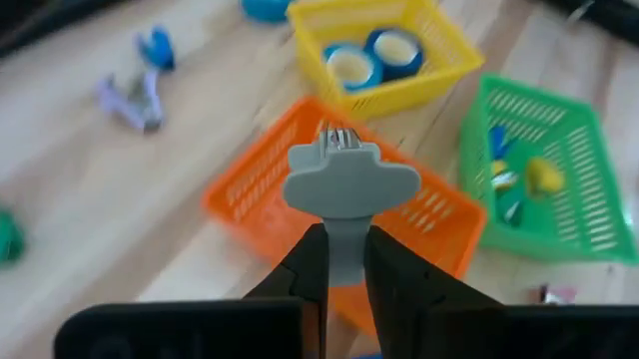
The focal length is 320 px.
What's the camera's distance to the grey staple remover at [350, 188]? The camera is separated from the grey staple remover at [350, 188] by 9.1 cm.
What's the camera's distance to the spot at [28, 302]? The camera is separated from the spot at [28, 302] by 19.3 cm.
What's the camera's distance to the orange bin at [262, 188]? The camera is separated from the orange bin at [262, 188] by 23.8 cm.
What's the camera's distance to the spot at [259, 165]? The camera is separated from the spot at [259, 165] by 21.8 cm.
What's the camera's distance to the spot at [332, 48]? The camera is separated from the spot at [332, 48] by 30.5 cm.
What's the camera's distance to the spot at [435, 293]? The camera is separated from the spot at [435, 293] by 6.2 cm.
